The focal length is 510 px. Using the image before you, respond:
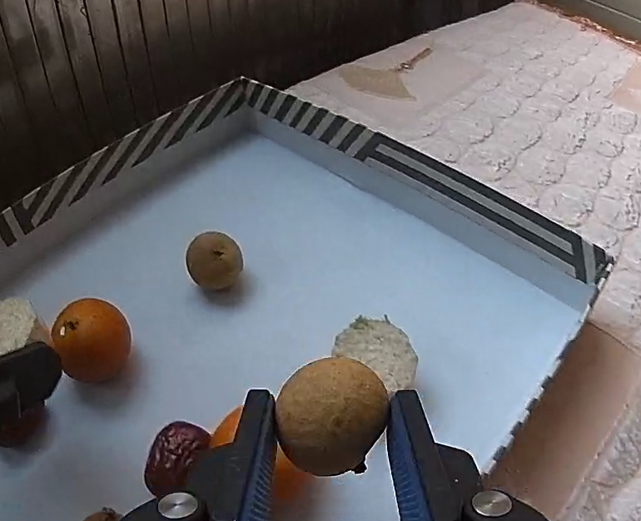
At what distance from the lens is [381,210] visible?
25.6cm

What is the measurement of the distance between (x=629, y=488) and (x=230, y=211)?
0.222 metres

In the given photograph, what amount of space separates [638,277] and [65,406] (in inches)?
10.73

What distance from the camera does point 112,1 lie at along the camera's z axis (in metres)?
0.329

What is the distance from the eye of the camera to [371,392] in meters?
0.113

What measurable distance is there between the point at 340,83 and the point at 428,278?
0.193 m

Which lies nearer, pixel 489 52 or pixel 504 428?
pixel 504 428

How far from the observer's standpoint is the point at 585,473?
0.161m

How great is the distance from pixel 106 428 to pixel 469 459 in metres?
0.141

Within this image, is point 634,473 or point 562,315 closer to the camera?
point 634,473

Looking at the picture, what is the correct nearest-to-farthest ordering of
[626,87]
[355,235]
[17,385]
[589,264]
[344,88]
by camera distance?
[17,385]
[589,264]
[355,235]
[344,88]
[626,87]

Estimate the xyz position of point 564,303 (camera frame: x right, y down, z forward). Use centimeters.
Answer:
(11.0, 1.9, 21.2)

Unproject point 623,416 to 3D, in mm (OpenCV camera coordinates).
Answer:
(123, 62, 175)

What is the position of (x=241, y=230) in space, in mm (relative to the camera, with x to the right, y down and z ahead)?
(-38, -14, 248)

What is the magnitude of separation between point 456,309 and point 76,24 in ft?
1.057

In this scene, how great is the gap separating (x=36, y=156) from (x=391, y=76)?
0.278 meters

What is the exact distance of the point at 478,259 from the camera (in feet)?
0.764

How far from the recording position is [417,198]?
0.245 metres

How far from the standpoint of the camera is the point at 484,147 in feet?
0.991

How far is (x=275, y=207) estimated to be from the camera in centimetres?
25.9

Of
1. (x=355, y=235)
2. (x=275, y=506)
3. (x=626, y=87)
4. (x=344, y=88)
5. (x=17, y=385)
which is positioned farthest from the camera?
(x=626, y=87)

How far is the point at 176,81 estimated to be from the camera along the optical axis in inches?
16.40

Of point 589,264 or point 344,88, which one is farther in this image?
point 344,88
